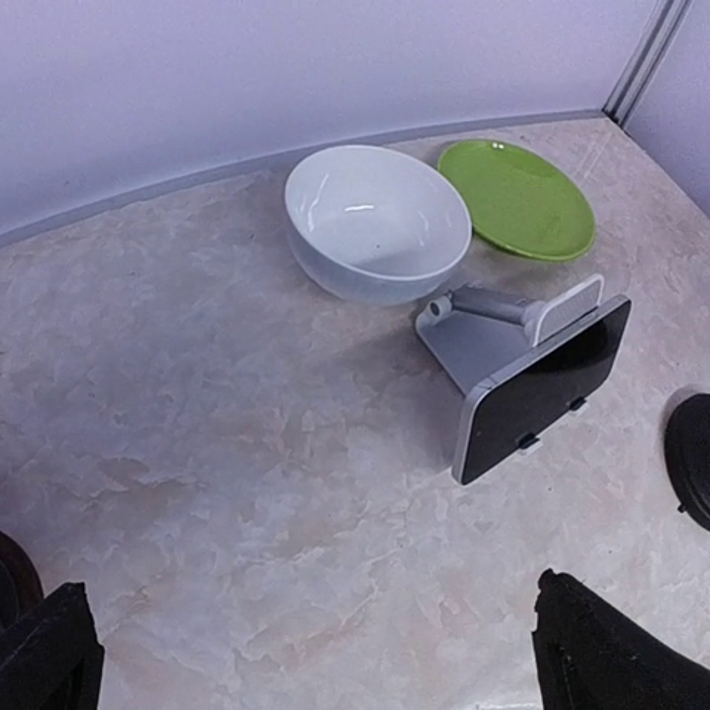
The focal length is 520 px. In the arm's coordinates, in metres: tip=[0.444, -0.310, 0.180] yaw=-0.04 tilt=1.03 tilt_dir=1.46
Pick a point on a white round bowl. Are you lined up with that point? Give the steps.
White round bowl: at (382, 232)
Going straight down, the gripper lands at: (275, 640)
Gap right in the image ≈ 0.068 m
Gap up in the image ≈ 0.253 m
Image right, in the arm's axes = (cos(yaw), sin(yaw)) = (cos(-0.04), sin(-0.04)) = (0.999, -0.040)
Image up, in the arm's axes = (-sin(yaw), cos(yaw)) = (0.040, 0.999)
Move = gap right × image right + gap up × image up = 0.068 × (0.999, -0.040) + 0.253 × (0.040, 0.999) = (0.078, 0.250) m
Target = tip + move = (0.444, -0.310) + (0.078, 0.250) = (0.522, -0.060) m
Distance to move = √(0.078² + 0.250²) = 0.262 m
Lined up (within 0.02 m)? 0.262 ≥ 0.02, so no
